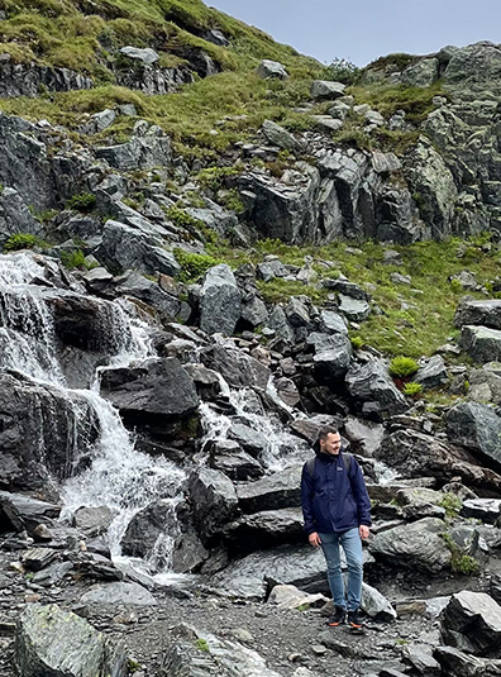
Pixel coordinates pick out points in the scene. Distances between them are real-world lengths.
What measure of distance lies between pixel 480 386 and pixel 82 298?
41.6 ft

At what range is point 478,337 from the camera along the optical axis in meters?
26.1

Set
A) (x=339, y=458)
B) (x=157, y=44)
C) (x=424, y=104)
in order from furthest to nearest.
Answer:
(x=157, y=44)
(x=424, y=104)
(x=339, y=458)

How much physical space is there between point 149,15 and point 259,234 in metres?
34.0

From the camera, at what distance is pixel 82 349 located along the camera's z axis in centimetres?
2203

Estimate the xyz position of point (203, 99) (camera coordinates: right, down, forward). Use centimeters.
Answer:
(-276, -1396, 4638)

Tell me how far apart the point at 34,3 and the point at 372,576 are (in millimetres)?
48906

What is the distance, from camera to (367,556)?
13.0 meters

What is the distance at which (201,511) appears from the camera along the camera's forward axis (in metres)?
15.5

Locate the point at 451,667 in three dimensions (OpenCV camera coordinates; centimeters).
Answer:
(263, 429, 897)

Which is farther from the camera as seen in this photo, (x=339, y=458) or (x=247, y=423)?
(x=247, y=423)

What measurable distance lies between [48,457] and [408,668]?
11.4 metres

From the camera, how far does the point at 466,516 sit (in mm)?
15351

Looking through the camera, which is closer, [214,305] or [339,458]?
[339,458]

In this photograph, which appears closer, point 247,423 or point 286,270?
point 247,423

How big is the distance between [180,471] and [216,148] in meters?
23.9

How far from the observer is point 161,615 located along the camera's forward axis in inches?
424

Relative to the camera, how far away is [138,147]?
35075 millimetres

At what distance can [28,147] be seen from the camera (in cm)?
3148

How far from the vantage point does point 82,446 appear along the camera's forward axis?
18.4 metres

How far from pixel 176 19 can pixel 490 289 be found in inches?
1686

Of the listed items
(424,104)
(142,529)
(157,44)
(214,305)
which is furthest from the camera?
(157,44)

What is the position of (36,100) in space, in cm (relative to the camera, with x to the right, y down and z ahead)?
(-1078, -1177, 3965)
